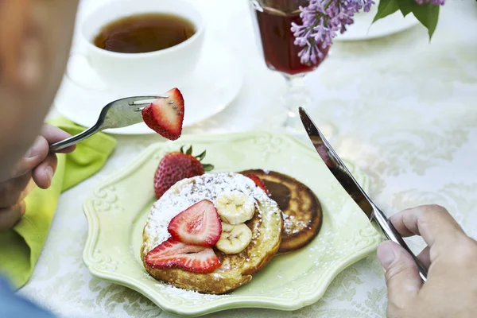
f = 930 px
Q: Tell me if the pancake near x=230, y=263 is wider than 20 cm. True or false?
A: False.
Q: What's the distance to the knife near x=354, y=187 from the camera position? Roughly is fine.
A: Approx. 68 cm.
Q: Camera-to-pancake near x=230, y=263 range? Roughly is fine.
A: Approx. 67 cm.
